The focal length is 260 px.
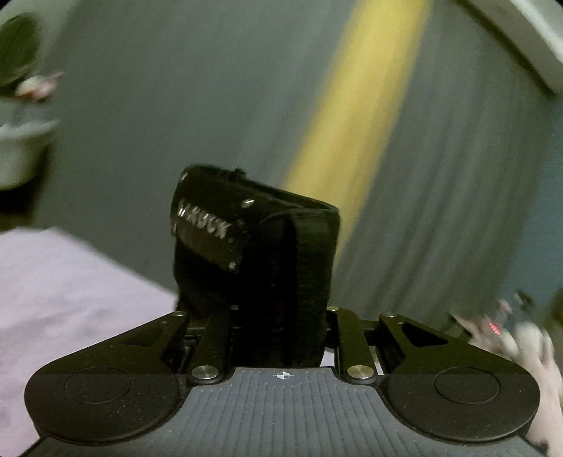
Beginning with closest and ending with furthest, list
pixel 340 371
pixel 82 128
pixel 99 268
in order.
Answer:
pixel 340 371, pixel 99 268, pixel 82 128

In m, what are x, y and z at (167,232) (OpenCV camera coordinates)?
(-0.485, 0.005, 1.051)

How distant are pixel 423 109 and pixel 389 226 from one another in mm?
604

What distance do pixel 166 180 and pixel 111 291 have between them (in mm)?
687

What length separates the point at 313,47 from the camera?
91.1 cm

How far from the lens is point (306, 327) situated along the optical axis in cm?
9.2

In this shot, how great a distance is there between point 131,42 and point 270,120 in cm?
80.4

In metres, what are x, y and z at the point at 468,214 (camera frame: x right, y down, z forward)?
(1.067, -0.095, 1.209)

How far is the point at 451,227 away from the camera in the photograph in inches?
48.11

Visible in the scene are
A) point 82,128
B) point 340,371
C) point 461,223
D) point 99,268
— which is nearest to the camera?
point 340,371

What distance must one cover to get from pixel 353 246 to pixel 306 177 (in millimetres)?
383

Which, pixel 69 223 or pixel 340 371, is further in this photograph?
pixel 69 223

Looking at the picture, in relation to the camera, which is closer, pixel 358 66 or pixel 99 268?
pixel 99 268

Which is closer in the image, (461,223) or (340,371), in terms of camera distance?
(340,371)

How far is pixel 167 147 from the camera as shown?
96.5cm

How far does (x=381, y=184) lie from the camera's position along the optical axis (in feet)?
3.598

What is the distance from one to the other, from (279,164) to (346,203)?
1.079 feet

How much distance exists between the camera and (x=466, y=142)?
109.2cm

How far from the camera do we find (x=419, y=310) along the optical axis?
1.343m

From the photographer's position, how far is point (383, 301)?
1.268 m

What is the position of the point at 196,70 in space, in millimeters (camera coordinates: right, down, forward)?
(-351, -664, 897)

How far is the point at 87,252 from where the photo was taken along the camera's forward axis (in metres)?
0.471

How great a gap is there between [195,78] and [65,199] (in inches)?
34.12
